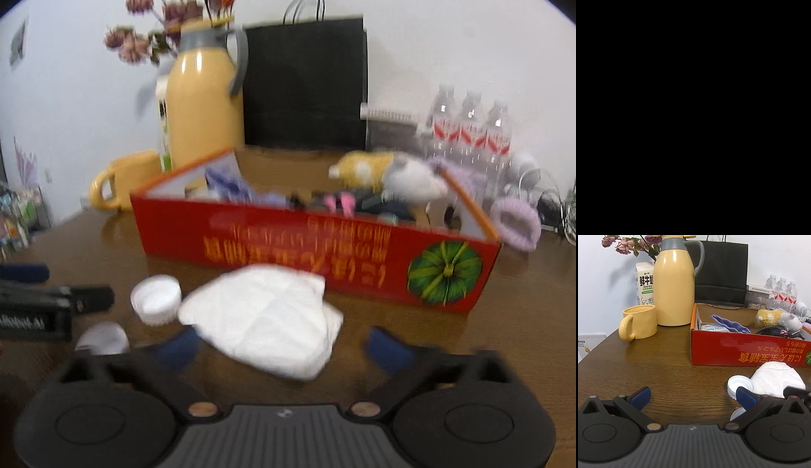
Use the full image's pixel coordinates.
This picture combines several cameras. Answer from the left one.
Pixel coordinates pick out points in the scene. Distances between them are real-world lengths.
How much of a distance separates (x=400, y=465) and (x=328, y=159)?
393 mm

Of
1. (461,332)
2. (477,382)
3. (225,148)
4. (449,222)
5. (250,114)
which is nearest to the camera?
(477,382)

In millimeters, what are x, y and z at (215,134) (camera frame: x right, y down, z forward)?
(-119, -167, 428)

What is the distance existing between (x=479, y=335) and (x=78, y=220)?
0.57 meters

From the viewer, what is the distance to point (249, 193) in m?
0.26

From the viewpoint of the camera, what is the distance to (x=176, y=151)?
44.3 cm

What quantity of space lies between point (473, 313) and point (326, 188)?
28.1 centimetres

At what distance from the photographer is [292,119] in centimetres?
51.0

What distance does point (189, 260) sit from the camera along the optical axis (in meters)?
0.26

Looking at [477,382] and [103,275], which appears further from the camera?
[103,275]

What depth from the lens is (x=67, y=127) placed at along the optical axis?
90.1 centimetres

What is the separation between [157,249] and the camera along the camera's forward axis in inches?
10.39

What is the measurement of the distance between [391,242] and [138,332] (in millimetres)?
197

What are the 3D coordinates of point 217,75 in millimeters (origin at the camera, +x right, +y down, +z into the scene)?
(-113, -262, 389)

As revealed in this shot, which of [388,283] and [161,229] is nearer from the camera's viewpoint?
[388,283]

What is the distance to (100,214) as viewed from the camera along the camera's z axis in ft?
1.31

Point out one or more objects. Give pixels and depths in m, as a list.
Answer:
- crumpled white tissue (270,318): 0.152 m

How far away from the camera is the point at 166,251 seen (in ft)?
0.85
